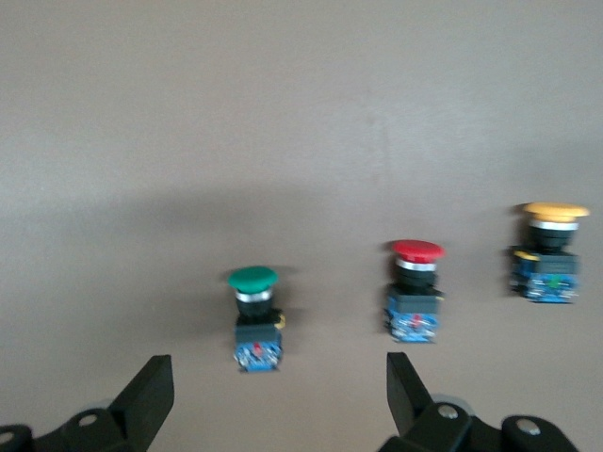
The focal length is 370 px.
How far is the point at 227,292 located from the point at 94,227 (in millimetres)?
120

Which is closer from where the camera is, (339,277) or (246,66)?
(246,66)

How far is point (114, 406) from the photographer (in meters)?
0.114

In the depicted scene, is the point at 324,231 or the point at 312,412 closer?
the point at 324,231

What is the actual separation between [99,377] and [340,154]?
279 millimetres

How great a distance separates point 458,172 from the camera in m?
0.296

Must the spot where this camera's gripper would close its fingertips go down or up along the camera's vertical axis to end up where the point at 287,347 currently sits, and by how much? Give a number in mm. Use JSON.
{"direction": "down", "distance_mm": 44}

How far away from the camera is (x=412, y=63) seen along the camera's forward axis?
28.2cm

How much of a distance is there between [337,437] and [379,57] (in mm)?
326

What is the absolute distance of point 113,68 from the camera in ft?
0.906

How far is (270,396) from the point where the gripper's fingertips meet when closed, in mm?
181

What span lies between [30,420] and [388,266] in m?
0.337

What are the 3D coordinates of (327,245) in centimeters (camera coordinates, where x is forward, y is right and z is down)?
(30.2, 2.0, 1.5)

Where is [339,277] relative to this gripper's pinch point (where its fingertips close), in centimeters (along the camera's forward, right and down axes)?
(14.3, 4.1, -1.8)

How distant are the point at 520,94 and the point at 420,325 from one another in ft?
0.657

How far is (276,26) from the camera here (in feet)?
0.903

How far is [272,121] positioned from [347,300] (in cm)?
15.9

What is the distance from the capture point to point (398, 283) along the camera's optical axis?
300mm

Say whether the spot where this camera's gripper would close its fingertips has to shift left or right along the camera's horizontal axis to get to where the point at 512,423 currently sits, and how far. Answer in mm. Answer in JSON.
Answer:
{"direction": "right", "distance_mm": 67}

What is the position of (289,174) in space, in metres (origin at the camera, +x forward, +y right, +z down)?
(0.292, -0.011, -0.042)

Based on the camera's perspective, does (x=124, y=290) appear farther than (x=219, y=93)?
Yes

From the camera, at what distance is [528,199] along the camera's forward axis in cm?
30.1

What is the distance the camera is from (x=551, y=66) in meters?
0.286

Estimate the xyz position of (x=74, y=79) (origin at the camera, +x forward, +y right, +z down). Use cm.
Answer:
(27.7, -17.5, -11.4)

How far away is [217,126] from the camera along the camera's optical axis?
285 mm
